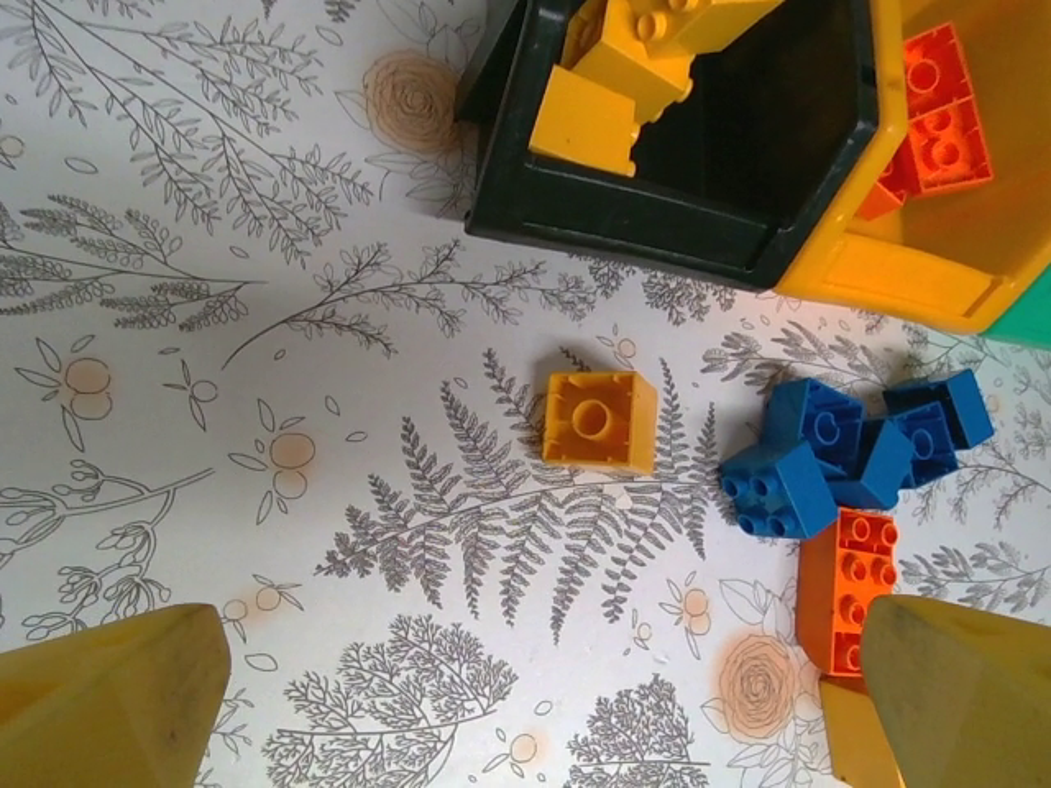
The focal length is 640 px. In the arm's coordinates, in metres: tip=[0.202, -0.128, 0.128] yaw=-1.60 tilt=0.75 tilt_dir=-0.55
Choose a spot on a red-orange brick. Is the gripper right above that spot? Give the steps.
Red-orange brick: at (856, 583)
Going straight down, the gripper lands at: (384, 569)
Error right in the picture ~ 0.179 m
Error up in the picture ~ -0.014 m
Picture right, in the arm's axes = (cos(yaw), sin(yaw)) = (cos(-1.60), sin(-1.60)) = (-0.029, -1.000)
Picture up, in the arm's axes = (-sin(yaw), cos(yaw)) = (1.000, -0.029)
Move = error right * picture right + error up * picture up = 0.179 * (-0.029, -1.000) + (-0.014) * (1.000, -0.029) = (-0.019, -0.179) m
Target = tip + move = (0.202, -0.128) + (-0.019, -0.179) = (0.183, -0.307) m
Distance to move = sqrt((-0.019)**2 + (-0.179)**2) = 0.180 m
Lined up (within 0.02 m)? 0.180 >= 0.02, so no
